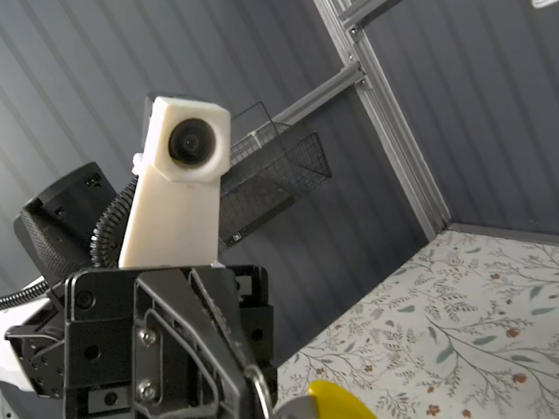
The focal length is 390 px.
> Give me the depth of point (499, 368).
About 52 centimeters
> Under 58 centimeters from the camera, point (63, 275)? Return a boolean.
True
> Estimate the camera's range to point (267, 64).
About 78 centimeters
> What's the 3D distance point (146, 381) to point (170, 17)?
About 70 centimeters
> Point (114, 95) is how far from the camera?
About 68 centimeters
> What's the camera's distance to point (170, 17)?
About 71 centimeters
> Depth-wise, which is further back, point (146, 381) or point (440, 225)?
Point (440, 225)
